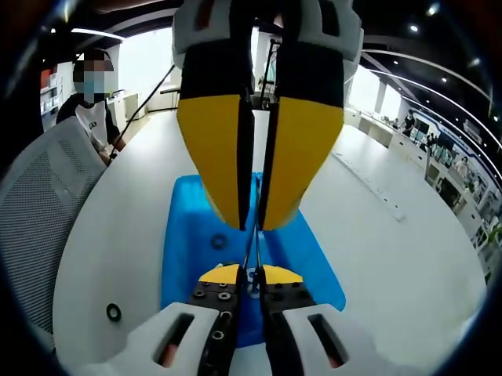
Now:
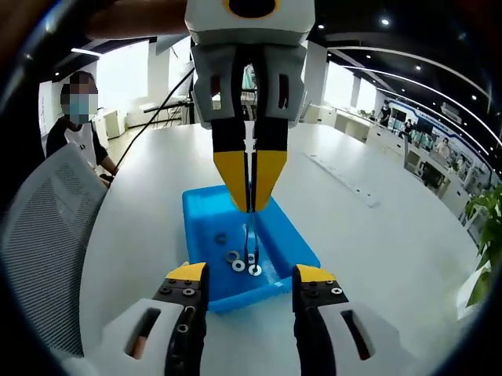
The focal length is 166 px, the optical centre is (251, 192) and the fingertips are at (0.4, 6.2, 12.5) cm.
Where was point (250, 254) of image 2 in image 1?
[252, 268]
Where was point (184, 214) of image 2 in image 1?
[171, 205]
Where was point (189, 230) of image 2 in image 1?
[174, 226]
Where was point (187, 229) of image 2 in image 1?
[172, 224]
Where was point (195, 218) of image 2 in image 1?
[189, 212]
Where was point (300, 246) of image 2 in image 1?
[317, 260]
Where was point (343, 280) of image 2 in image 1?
[355, 300]
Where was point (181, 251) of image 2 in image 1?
[163, 251]
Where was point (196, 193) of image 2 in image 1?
[194, 181]
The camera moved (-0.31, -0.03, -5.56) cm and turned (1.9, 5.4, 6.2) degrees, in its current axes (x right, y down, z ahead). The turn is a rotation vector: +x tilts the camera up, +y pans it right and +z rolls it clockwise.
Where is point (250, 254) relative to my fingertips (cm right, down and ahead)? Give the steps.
Same point in image 1: (252, 268)
Lens distortion: too large to triangulate
Depth by eye ~ 20.7 cm
Right of the camera ~ -0.2 cm
Down from the camera ~ 8.1 cm
Offset = (right, down, depth) - fingertips = (-0.2, 8.1, 20.7) - (0.4, 6.2, 12.5) = (-0.6, 1.9, 8.2) cm
Between the fingers? no
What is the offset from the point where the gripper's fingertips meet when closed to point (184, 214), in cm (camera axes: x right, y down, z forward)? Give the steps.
Same point in image 1: (171, 205)
Lens distortion: small
With the camera's turn undone = (171, 205) rotated by (-1.9, -5.4, -6.2) degrees = (153, 221)
Disparity in x = 153 - 184 = -31 px
Pixels from centre = 153 - 251 = -98 px
Depth = (focal length * move right - pixels from centre * move ahead) / disparity = (166 * (-0.31) - (-98) * (-5.56)) / (-31) = (-51.46 - 544.88) / (-31) = -596.34 / (-31) = 19.2 cm
Right of the camera ~ -8.3 cm
Down from the camera ~ 2.7 cm
Offset = (right, down, depth) - fingertips = (-8.3, 2.7, 19.2) - (0.4, 6.2, 12.5) = (-8.7, -3.5, 6.7) cm
Between the fingers? no
